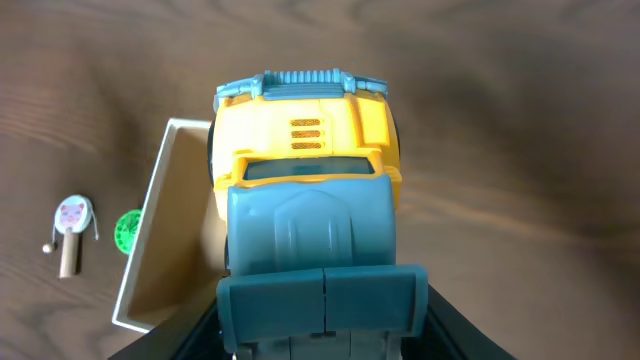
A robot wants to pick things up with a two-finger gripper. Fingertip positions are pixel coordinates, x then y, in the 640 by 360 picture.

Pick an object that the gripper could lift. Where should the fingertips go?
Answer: [[50, 234], [103, 201]]

